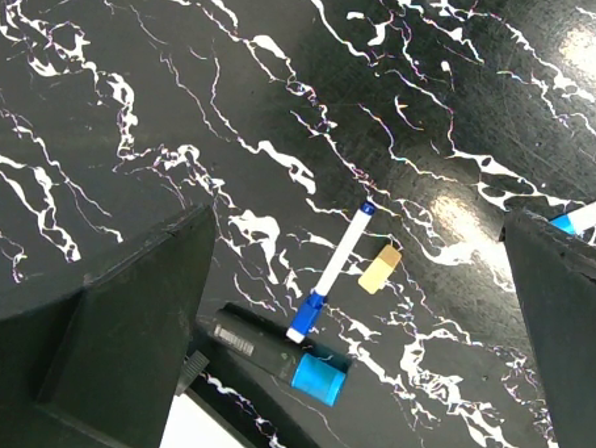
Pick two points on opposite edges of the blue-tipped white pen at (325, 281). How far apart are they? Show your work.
Physical size ≈ 11.3 cm
Opposite edges: (293, 341), (369, 203)
Size in pixels = √((369 − 293)² + (341 − 203)²) = 158 px
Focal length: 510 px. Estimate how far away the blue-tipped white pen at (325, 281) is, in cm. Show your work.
Distance from the camera = focal length × physical size ÷ size in pixels = 510 × 11.3 ÷ 158 = 36.5 cm
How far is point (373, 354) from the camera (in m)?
0.358
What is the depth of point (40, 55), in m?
0.403
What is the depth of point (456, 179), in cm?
33.2
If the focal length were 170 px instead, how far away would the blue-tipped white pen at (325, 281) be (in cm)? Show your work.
Distance from the camera = focal length × physical size ÷ size in pixels = 170 × 11.3 ÷ 158 = 12.2 cm
